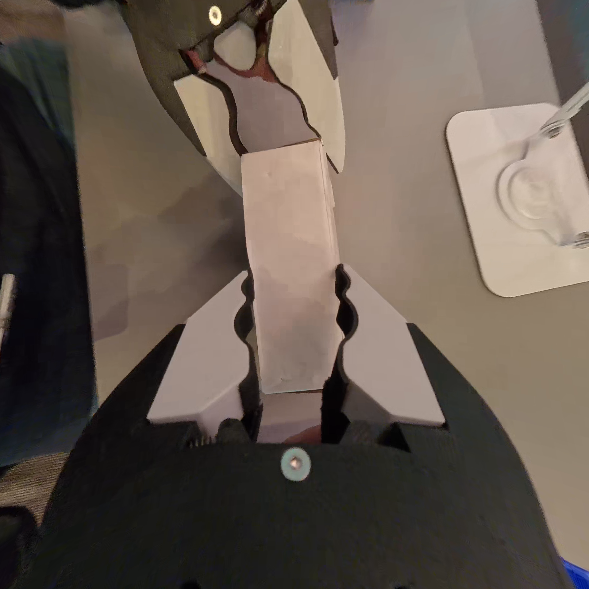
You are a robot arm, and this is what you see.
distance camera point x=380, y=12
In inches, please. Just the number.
11.9
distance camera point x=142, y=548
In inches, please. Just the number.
1.6
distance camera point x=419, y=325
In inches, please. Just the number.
10.7
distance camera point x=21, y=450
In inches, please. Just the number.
10.0
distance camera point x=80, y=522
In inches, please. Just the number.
1.8
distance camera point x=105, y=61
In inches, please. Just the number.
10.2
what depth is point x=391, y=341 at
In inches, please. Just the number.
3.3
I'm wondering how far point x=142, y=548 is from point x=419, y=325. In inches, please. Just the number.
11.1
